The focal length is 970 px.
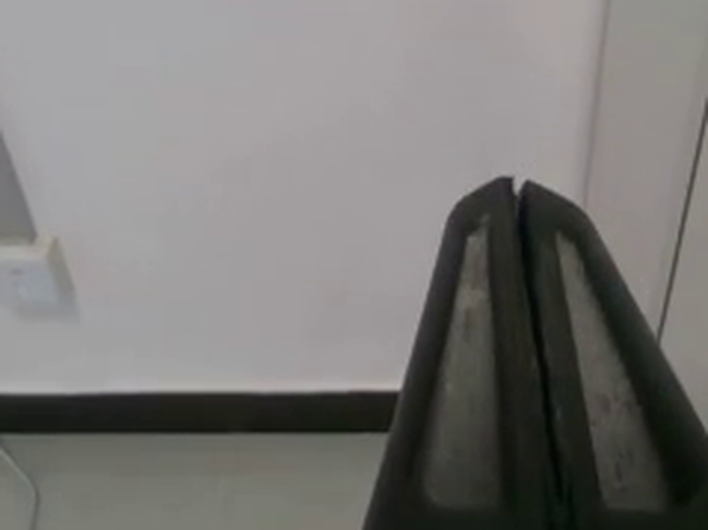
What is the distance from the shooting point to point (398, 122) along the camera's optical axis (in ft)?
3.112

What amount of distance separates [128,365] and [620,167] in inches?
25.63

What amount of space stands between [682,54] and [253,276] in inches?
23.36

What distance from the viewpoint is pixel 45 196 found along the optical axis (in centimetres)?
102.1

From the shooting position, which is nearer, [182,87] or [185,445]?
[182,87]

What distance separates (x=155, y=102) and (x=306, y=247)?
0.738 feet

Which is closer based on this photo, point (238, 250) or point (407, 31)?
point (407, 31)

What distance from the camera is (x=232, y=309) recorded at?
3.671 feet

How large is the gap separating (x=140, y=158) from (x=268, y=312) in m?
0.238

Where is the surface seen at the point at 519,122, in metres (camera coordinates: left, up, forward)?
(-0.163, 0.139, 0.943)

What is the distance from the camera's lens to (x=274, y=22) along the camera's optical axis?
88.6cm

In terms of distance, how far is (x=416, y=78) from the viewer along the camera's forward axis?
0.916 metres

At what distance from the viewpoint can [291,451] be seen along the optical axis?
1.222 meters

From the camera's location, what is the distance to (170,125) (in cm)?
96.1

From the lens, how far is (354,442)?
1.226 metres

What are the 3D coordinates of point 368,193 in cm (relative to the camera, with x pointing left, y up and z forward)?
(-1.6, 7.3, 100.6)

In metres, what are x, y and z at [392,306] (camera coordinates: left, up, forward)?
(-0.044, -0.048, 1.108)

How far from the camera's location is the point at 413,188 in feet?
3.276

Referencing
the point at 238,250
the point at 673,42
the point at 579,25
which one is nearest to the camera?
the point at 673,42

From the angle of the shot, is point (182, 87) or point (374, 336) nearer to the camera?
point (182, 87)

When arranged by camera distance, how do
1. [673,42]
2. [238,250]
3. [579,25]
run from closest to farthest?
[673,42], [579,25], [238,250]

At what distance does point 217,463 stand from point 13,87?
517 mm

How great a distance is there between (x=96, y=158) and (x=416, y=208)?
325mm
